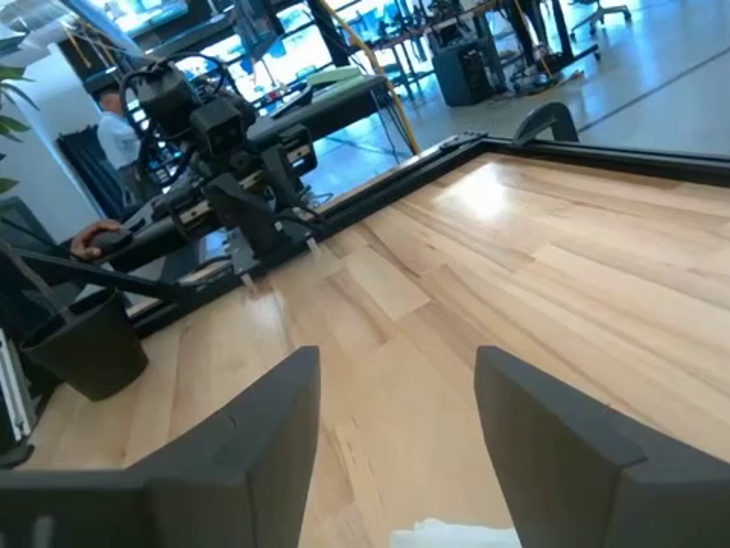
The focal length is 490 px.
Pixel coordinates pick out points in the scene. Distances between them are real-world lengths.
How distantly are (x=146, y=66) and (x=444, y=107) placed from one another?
17.618 ft

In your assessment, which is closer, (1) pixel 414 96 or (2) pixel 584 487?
(2) pixel 584 487

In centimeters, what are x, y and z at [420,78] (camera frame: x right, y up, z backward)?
(67.5, 237.3, -599.8)

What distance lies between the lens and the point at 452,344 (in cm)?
39.2

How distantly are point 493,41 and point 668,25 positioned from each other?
1.52 m

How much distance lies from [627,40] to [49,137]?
5.29 meters

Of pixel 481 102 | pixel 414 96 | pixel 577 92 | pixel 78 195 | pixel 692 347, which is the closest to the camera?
pixel 692 347

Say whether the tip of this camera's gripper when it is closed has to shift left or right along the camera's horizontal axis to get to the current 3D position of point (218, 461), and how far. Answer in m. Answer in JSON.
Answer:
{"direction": "left", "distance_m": 0.026}

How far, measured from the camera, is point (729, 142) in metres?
2.24

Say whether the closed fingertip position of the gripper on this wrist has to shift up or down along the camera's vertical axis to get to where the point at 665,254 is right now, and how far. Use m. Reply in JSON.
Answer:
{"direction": "up", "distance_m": 0.034}

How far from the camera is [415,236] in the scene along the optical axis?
60.8cm

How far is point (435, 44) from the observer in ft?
17.59

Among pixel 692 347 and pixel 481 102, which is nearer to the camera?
pixel 692 347

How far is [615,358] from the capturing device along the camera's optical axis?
12.24 inches

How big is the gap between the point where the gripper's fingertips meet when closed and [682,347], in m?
0.26

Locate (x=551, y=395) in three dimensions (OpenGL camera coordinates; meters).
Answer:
(0.030, -0.020, -0.080)

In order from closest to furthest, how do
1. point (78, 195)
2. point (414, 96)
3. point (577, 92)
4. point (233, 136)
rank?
1. point (233, 136)
2. point (577, 92)
3. point (78, 195)
4. point (414, 96)

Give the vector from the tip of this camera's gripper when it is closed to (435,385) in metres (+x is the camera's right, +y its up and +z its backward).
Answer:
(0.043, -0.062, -0.250)

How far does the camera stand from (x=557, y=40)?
15.720 feet

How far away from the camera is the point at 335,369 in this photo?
43.0 cm

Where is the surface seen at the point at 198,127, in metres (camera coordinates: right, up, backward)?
(-0.179, 0.158, -0.526)

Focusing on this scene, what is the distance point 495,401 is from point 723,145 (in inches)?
108.10

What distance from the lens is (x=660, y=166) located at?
48.0cm

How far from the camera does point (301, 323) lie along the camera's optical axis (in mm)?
533

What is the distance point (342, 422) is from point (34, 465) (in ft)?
1.23

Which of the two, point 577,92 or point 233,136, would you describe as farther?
point 577,92

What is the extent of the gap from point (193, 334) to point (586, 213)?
48.5 centimetres
